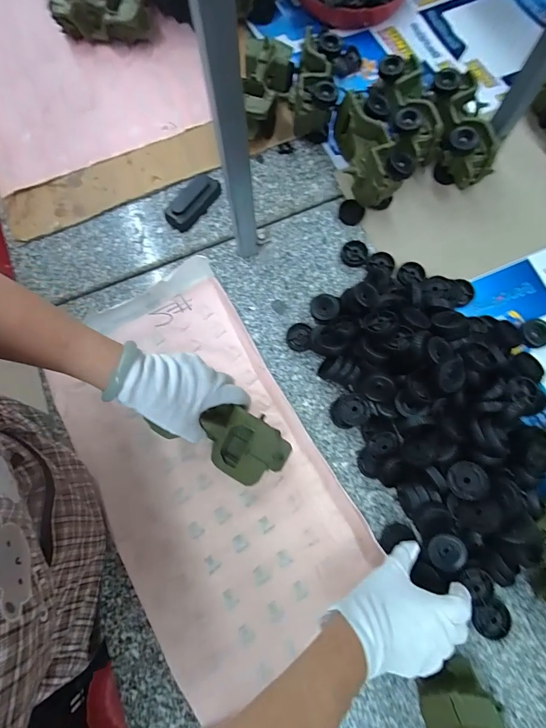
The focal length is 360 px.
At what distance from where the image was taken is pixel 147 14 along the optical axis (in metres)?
0.727

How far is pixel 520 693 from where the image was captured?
423 millimetres

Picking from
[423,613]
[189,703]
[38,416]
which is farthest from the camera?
[38,416]

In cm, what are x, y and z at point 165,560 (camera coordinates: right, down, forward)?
(-14.1, 25.7, 46.6)

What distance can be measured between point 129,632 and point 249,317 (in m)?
0.446

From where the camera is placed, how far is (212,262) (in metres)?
0.591

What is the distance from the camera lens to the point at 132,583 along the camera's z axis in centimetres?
46.0

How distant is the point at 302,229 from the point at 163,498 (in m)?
0.475

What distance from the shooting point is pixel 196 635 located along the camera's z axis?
44.1 cm

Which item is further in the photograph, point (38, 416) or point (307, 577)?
point (38, 416)

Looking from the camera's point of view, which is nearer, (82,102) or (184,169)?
(184,169)

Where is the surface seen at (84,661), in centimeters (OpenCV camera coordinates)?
(-21.8, 34.4, 41.3)

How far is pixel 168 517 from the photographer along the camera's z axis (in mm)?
481

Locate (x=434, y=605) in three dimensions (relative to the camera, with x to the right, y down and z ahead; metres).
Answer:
(0.166, 0.249, 0.368)

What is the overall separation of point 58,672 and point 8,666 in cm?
28.4

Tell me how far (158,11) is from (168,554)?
100.0 centimetres

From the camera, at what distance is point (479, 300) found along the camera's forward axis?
0.565m

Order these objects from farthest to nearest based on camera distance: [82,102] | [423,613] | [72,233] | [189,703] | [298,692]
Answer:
[82,102], [72,233], [189,703], [423,613], [298,692]

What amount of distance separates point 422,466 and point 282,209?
1.510 ft

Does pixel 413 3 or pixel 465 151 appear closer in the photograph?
pixel 465 151

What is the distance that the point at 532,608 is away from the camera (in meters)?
0.448

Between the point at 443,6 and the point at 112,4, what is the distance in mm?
709

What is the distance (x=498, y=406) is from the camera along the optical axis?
1.408 feet
